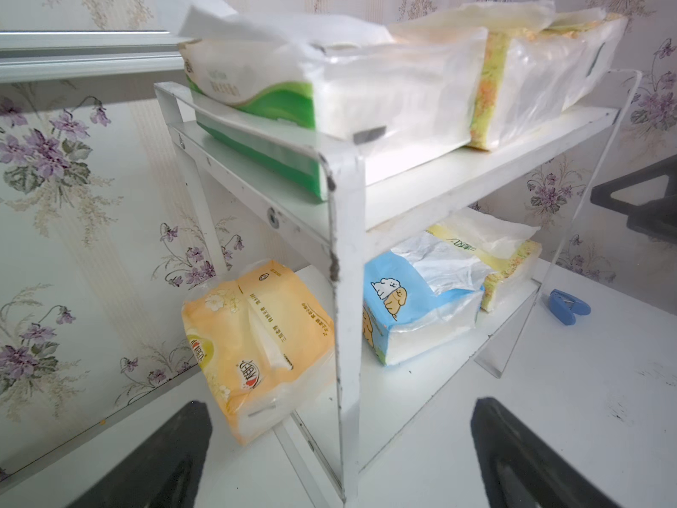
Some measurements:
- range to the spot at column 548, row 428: 36.0 centimeters
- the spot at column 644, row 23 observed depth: 46.0 centimeters
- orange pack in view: Yes
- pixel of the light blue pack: column 403, row 317
